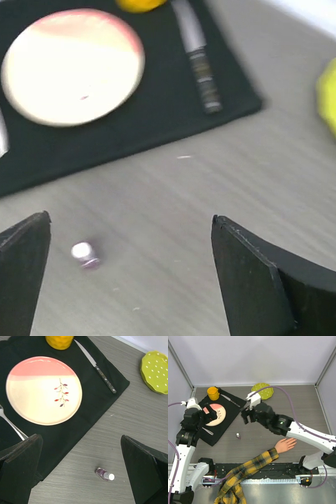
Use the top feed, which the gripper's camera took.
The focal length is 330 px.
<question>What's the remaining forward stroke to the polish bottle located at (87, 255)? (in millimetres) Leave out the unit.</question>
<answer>92</answer>
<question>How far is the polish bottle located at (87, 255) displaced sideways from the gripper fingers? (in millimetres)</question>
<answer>left 52</answer>
